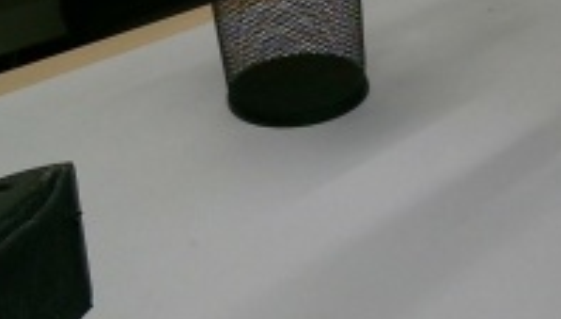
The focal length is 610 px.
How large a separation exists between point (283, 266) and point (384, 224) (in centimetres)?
4.8

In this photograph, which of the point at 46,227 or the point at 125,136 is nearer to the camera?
the point at 46,227

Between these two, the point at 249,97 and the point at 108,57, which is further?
the point at 108,57

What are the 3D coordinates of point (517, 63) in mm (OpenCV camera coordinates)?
(148, -60, 372)

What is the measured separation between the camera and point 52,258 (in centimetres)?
8.1

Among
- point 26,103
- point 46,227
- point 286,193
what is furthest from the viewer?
point 26,103

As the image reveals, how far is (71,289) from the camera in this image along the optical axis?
8.5 cm

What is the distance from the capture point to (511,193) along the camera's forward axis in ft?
0.862

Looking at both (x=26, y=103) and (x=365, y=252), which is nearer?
(x=365, y=252)

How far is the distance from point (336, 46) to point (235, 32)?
0.053 meters

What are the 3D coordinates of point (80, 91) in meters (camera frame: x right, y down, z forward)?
(-0.128, -0.043, 0.413)

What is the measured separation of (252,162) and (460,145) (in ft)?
0.345

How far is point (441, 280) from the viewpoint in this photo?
22.4 centimetres

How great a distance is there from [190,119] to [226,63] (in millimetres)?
41

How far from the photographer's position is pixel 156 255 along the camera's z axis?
259 mm

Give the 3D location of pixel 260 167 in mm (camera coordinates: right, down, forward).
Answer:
(-9, 4, 306)

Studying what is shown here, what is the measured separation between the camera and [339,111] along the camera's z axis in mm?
342

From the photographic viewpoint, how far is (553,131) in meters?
0.301

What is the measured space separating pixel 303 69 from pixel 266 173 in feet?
0.201

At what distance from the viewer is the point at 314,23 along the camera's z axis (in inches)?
12.26

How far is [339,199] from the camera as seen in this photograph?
10.89 inches

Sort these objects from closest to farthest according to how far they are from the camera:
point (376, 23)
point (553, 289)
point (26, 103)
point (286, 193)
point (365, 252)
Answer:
point (553, 289)
point (365, 252)
point (286, 193)
point (26, 103)
point (376, 23)
